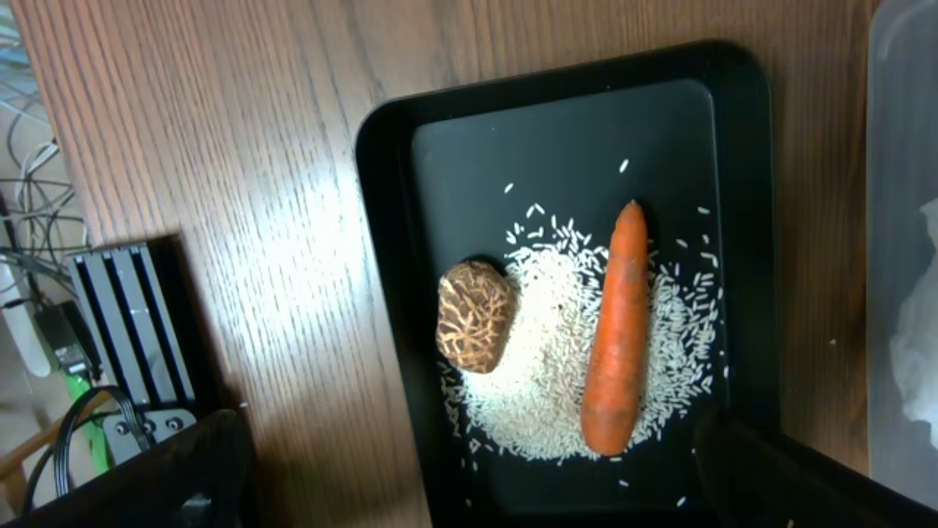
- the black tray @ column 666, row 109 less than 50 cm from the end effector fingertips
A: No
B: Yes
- B
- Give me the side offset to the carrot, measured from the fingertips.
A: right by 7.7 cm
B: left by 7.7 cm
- A
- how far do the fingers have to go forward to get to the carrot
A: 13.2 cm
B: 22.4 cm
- A
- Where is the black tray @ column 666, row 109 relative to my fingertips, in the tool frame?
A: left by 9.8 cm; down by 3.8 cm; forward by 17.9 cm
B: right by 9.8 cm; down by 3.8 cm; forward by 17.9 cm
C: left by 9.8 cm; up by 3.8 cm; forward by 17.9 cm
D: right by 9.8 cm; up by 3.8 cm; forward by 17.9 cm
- D
